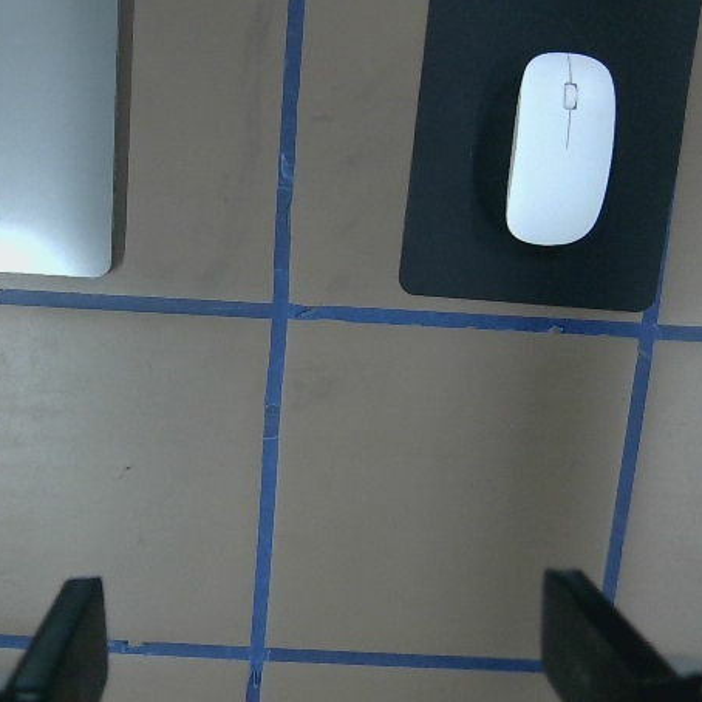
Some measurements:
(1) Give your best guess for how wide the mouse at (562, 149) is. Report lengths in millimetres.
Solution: 60 mm or so.
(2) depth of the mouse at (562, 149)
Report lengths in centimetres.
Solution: About 42.1 cm.
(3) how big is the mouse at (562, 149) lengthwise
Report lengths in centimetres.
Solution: Looks like 11.2 cm.
